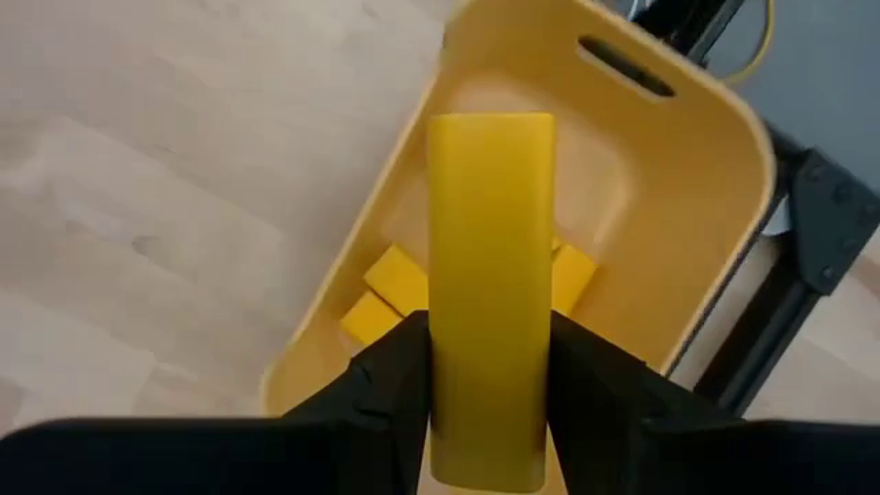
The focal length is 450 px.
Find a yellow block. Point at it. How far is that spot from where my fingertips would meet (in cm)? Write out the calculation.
Where the fingertips would meet: at (485, 326), depth ≈ 10.9 cm
Yellow block: at (491, 275), depth ≈ 8.4 cm
Forward = object depth − fingertip depth = 8.4 − 10.9 = -2.5 cm
Right of the fingertips ≈ -0.1 cm
Down from the fingertips ≈ -1.4 cm
Distance = √(forward² + right² + down²) = √((-2.5)² + (-0.1)² + (-1.4)²) = 2.9 cm
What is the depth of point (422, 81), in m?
0.231
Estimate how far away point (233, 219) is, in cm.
23.1
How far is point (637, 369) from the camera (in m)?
0.072
